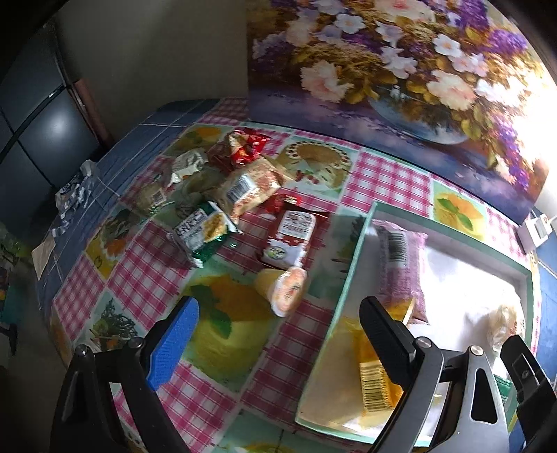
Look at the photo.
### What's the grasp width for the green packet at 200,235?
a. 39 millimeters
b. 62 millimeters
b

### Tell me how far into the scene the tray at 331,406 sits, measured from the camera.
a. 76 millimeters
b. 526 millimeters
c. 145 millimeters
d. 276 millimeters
c

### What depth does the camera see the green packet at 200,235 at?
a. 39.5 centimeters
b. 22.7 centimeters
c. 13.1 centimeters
b

